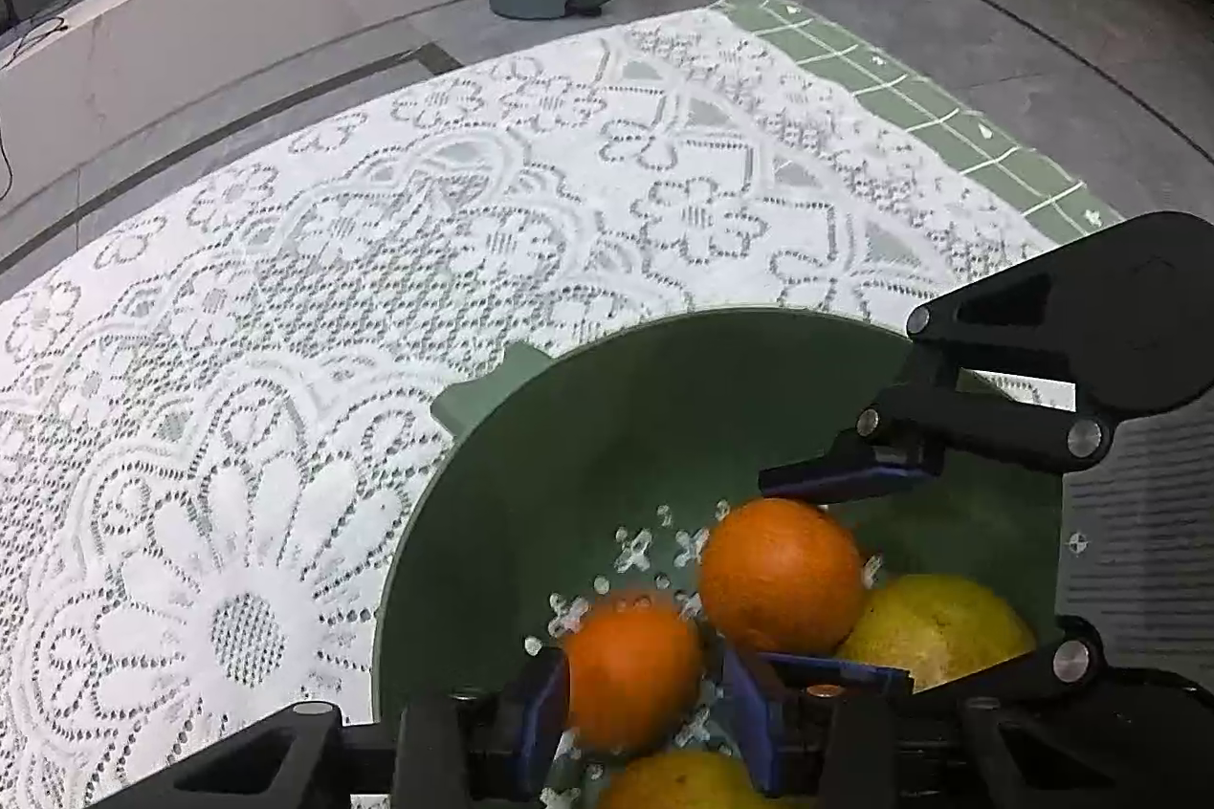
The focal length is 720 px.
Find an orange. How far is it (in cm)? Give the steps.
Location: (782, 573)
Edge pixels: (699, 570), (862, 580)
Span in the image = sqrt((862 - 699)^2 + (580 - 570)^2) = 163 px
Physical span: about 4.4 cm
Depth = focal length * physical span / span in the image = 720 * 4.4 / 163 = 19.4 cm
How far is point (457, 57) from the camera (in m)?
1.18
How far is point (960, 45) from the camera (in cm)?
137.0
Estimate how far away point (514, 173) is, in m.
0.35
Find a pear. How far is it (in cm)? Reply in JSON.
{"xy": [680, 801], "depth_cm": 15.8}
